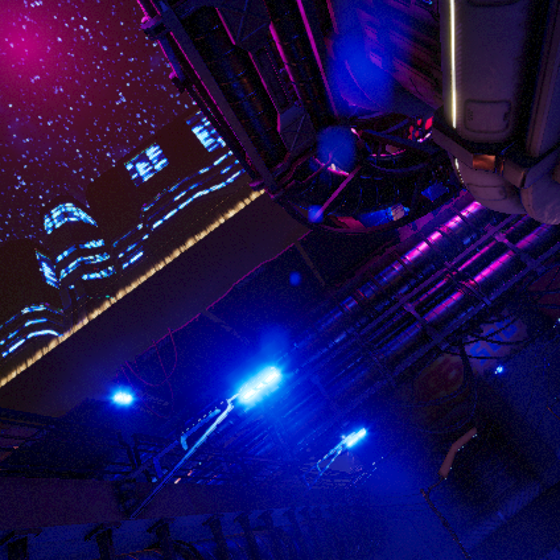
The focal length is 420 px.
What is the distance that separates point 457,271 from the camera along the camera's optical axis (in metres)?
17.8

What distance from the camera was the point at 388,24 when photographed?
7366 millimetres

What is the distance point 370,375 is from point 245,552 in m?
8.84

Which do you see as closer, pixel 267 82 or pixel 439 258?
pixel 267 82

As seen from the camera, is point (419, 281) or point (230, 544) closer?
point (230, 544)

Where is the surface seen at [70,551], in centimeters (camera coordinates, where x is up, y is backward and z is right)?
(-419, -709, -322)

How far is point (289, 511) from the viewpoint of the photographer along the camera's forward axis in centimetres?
1390

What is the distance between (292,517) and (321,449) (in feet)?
14.0

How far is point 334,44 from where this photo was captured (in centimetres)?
806

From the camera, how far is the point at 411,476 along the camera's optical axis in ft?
87.3

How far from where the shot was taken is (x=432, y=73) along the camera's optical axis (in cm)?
680

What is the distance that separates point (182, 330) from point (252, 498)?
6695 mm

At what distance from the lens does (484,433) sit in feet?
85.5

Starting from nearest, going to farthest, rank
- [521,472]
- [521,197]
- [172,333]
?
[521,197]
[172,333]
[521,472]

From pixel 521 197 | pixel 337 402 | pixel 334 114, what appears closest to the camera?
pixel 521 197

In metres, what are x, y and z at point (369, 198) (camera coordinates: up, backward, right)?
(2.54, -12.83, 2.80)

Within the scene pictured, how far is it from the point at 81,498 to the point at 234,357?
12.9 metres

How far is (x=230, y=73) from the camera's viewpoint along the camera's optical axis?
307 inches

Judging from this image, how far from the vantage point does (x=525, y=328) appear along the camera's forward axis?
28473mm

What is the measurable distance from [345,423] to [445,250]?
8.71 meters

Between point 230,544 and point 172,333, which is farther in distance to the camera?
point 172,333

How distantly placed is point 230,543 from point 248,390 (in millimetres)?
5185

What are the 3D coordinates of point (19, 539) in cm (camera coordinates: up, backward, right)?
(-313, -558, -315)
